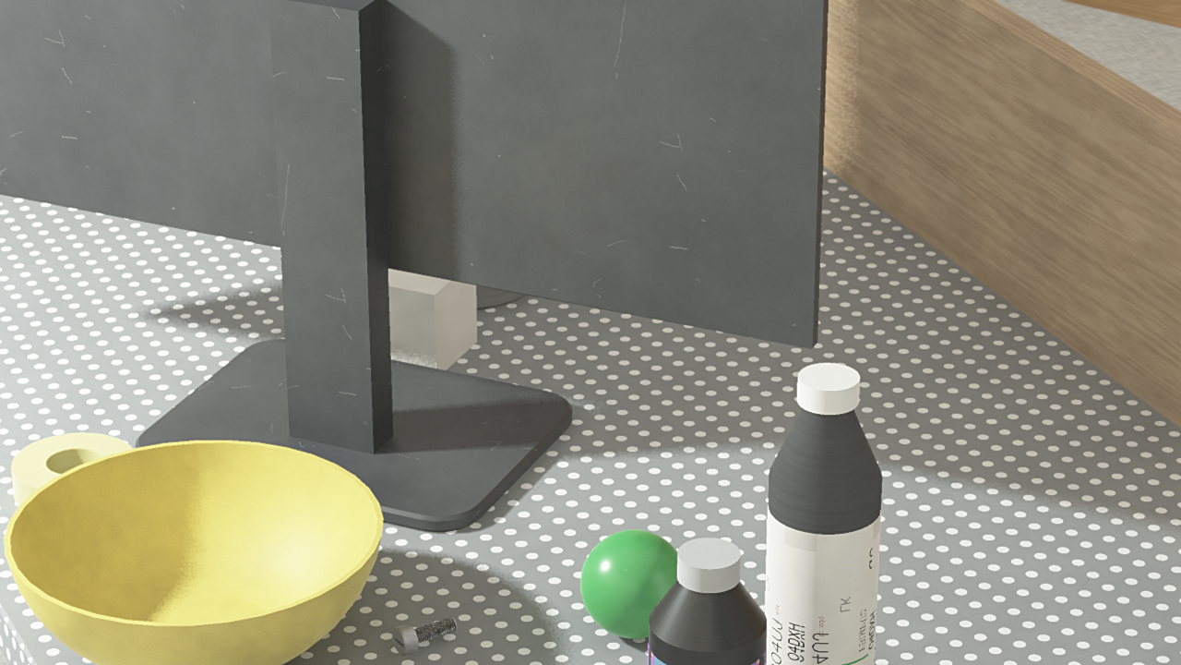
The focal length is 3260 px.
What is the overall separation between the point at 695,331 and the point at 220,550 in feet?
1.32

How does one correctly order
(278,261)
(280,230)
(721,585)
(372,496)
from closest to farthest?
1. (721,585)
2. (372,496)
3. (280,230)
4. (278,261)

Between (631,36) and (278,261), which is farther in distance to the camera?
(278,261)

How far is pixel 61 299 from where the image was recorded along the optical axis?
2.08m

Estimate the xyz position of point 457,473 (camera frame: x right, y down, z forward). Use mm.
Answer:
(-76, 80, 1852)

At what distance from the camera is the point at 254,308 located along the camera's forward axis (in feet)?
6.79

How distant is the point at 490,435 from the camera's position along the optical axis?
1893mm

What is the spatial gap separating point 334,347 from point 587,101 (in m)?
0.22

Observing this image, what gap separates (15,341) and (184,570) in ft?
1.09

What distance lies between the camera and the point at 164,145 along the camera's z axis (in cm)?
187.8

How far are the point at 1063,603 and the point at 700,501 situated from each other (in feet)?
0.72

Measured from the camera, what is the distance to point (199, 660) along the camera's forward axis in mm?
1610

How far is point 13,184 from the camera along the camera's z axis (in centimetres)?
193.6

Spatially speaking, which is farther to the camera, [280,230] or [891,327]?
[891,327]

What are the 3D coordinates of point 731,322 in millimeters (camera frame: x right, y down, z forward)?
(76, -5, 1769)

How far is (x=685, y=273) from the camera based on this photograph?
1768 mm

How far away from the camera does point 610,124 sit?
1749 mm
